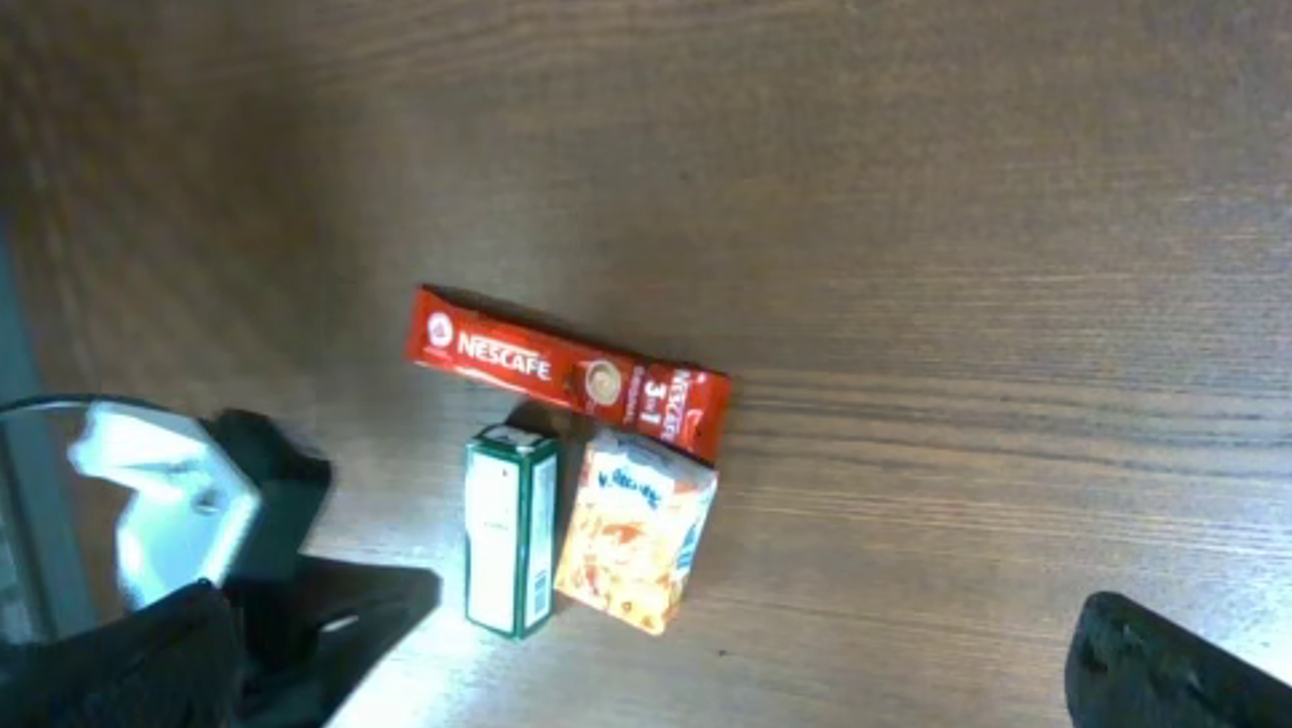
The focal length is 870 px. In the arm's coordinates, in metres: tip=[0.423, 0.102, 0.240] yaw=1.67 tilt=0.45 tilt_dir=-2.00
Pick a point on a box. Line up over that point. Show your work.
Box: pixel (512, 453)
Where the gripper would land: (914, 284)
Error right in the image ≈ -0.157 m
Error up in the image ≈ -0.079 m
Image right, in the arm's axes = (cos(yaw), sin(yaw)) = (cos(1.67), sin(1.67)) = (-0.099, 0.995)
Image up, in the arm's axes = (-sin(yaw), cos(yaw)) = (-0.995, -0.099)
Move = error right × image right + error up × image up = -0.157 × (-0.099, 0.995) + (-0.079) × (-0.995, -0.099) = (0.094, -0.148) m
Target = tip + move = (0.423, 0.102) + (0.094, -0.148) = (0.517, -0.046) m
Distance to move = √(0.094² + (-0.148)²) = 0.175 m
Lined up to begin with (within 0.02 m)? 0.175 ≥ 0.02, so no
